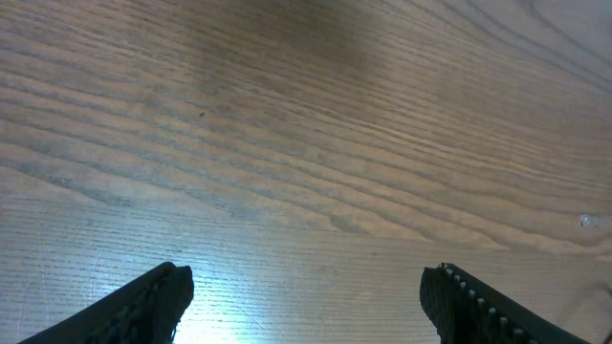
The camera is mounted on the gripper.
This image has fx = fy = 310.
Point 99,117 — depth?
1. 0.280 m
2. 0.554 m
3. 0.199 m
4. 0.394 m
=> 3
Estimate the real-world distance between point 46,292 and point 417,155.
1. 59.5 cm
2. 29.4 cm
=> 2
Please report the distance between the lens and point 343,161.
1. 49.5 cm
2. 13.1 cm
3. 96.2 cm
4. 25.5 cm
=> 4
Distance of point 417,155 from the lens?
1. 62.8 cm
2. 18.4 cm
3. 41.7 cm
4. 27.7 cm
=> 4
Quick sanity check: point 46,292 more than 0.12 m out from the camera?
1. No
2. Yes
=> 2
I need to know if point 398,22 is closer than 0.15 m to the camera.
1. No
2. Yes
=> 1
